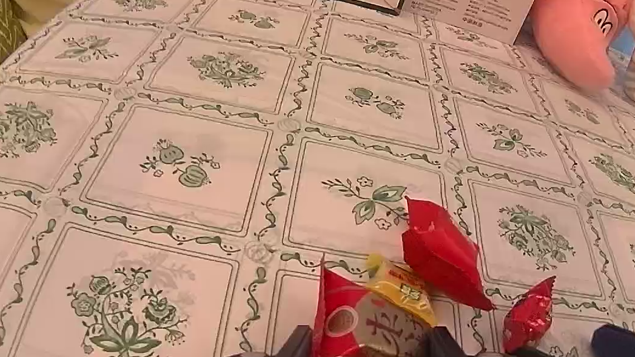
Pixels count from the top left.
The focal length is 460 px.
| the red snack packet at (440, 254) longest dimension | 6 cm |
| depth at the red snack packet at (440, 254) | 18 cm |
